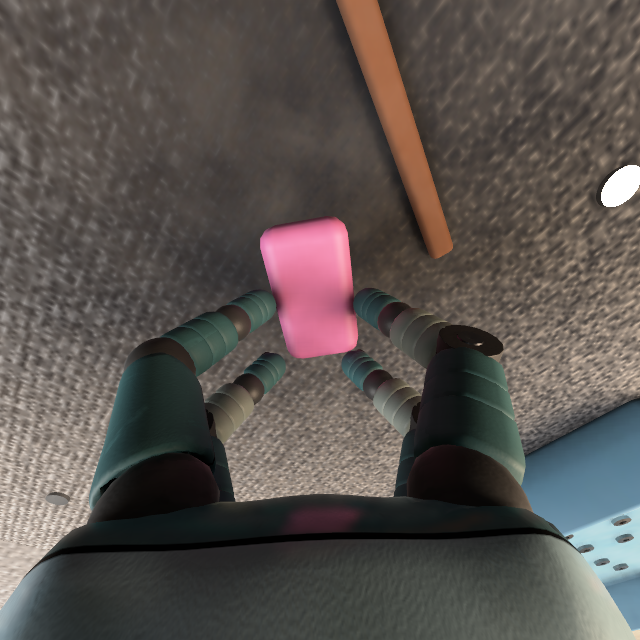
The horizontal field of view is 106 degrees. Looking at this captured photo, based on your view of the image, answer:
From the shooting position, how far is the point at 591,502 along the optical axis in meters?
0.22

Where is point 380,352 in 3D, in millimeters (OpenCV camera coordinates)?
(50, 27, 199)

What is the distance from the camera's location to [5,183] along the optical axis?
0.13m

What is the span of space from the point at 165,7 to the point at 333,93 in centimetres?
7.8

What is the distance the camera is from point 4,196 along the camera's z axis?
0.438 feet

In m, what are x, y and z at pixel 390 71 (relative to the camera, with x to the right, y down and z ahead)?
(0.033, -0.115, 0.111)

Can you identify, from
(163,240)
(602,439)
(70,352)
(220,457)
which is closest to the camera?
(220,457)

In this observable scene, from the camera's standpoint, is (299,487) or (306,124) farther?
(299,487)

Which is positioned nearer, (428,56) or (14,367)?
(428,56)

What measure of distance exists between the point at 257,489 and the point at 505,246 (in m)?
0.35

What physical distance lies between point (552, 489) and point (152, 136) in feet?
1.44

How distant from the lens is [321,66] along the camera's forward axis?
11.5 centimetres

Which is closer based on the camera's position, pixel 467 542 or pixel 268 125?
pixel 467 542

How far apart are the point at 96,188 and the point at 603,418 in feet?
1.53

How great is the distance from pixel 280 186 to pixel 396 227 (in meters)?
0.07

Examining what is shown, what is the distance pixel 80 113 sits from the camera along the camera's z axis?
0.12 meters

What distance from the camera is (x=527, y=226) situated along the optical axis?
0.16m

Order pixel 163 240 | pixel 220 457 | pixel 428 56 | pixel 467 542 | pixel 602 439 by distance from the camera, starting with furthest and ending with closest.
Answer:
pixel 602 439 > pixel 163 240 > pixel 428 56 > pixel 220 457 > pixel 467 542

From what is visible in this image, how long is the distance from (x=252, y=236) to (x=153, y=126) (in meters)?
0.07

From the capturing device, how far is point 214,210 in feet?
0.47

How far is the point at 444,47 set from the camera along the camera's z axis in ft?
0.37

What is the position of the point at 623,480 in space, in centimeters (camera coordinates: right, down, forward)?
(27.4, 14.5, 21.7)

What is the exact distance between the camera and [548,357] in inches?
8.30
